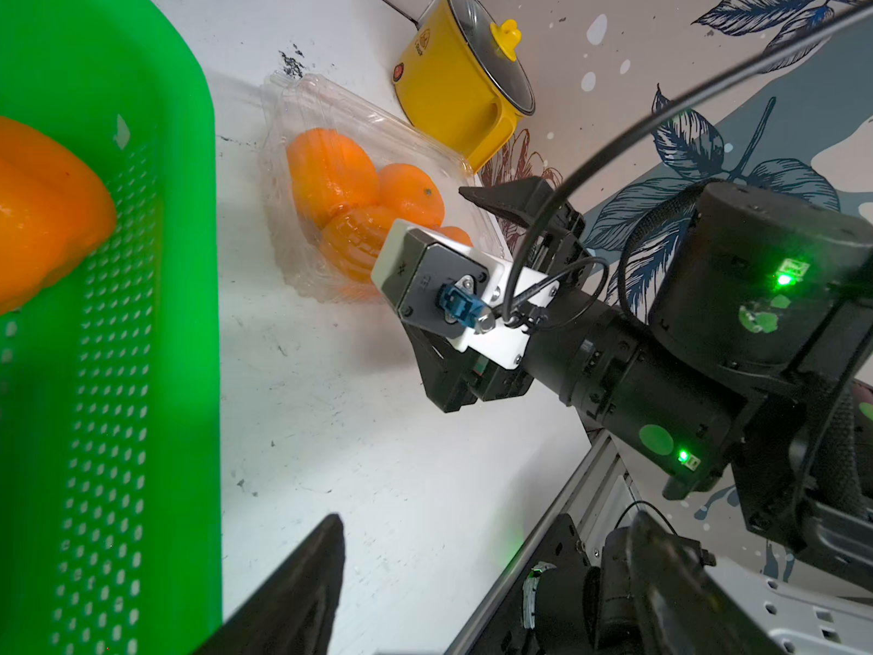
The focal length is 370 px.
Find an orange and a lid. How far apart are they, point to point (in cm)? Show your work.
Orange: pixel (332, 167), depth ≈ 27.8 cm
Lid: pixel (506, 73), depth ≈ 46.1 cm
Difference across the image ≈ 23.0 cm
Depth difference = 46.1 - 27.8 = 18.3 cm
Total distance = sqrt(difference across the image^2 + depth difference^2) = sqrt(23.0^2 + 18.3^2) = 29.4 cm
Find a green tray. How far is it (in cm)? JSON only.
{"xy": [91, 476], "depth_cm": 14.4}
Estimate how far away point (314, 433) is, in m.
0.25
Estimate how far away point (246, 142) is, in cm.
29.5
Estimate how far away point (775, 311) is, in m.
0.13
